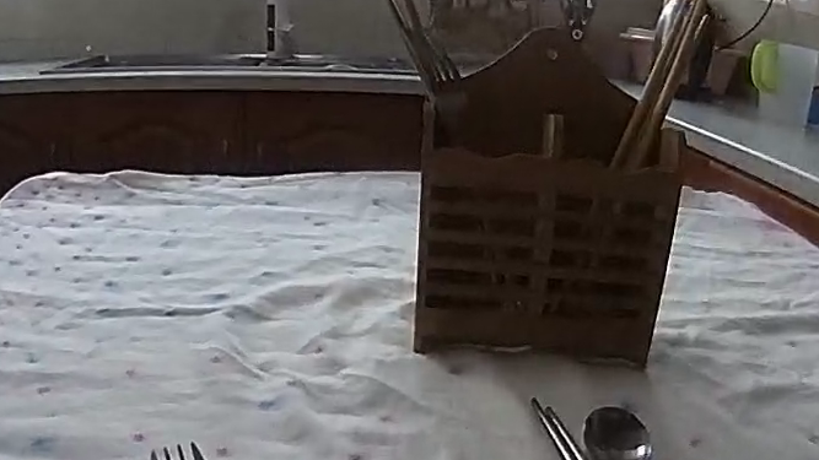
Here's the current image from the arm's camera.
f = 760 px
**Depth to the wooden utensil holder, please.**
From the viewpoint of this photo, the wooden utensil holder is 40.4cm away.

